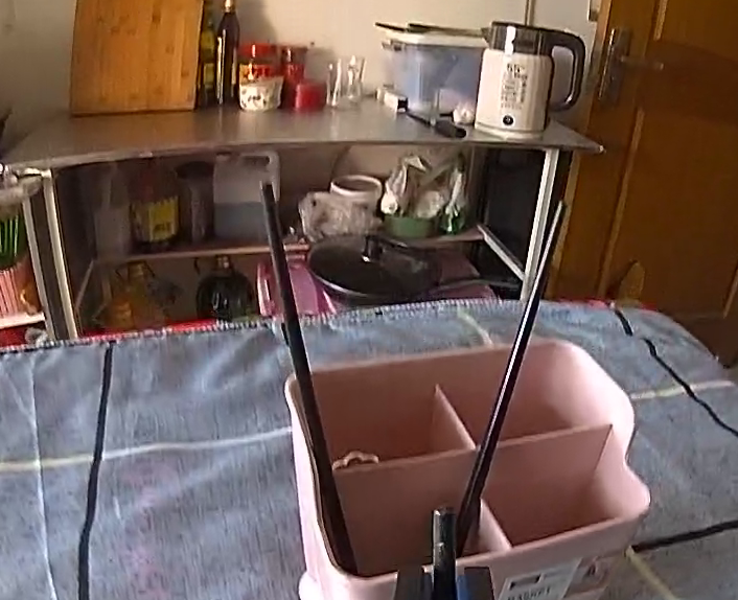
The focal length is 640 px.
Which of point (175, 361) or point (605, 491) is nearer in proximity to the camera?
point (605, 491)

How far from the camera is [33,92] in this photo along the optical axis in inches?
54.89

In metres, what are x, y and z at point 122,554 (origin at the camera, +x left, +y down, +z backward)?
(0.151, 0.144, -0.343)

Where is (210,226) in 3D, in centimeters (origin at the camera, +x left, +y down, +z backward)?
(38.9, -18.8, -154.9)

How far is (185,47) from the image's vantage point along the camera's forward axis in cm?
138.3

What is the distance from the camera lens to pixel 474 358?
305mm

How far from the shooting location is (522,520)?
0.951 ft

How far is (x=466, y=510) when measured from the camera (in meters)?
0.264

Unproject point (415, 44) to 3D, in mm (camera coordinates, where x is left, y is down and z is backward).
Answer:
(-89, -577, -1362)

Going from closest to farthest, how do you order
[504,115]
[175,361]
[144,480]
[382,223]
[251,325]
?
1. [144,480]
2. [175,361]
3. [251,325]
4. [504,115]
5. [382,223]

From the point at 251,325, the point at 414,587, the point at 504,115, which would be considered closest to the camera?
the point at 414,587

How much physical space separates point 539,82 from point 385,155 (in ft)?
1.800

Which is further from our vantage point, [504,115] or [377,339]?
[504,115]

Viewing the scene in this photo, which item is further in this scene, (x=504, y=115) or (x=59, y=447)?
(x=504, y=115)

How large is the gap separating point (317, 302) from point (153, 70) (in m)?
0.684

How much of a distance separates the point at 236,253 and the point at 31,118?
2.146ft

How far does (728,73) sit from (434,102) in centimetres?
75.6

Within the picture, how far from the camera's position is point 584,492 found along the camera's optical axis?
297mm

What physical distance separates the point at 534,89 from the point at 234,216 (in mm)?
751

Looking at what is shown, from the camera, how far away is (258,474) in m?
0.410

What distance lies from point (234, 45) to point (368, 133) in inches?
18.36

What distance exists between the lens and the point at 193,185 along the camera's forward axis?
4.920 feet

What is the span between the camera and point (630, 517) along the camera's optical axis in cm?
24.9
